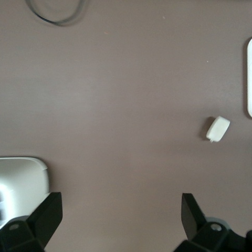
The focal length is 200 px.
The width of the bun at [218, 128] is 40 mm.
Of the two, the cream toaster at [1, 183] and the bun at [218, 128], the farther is the bun.
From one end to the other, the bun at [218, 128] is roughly 70 mm.
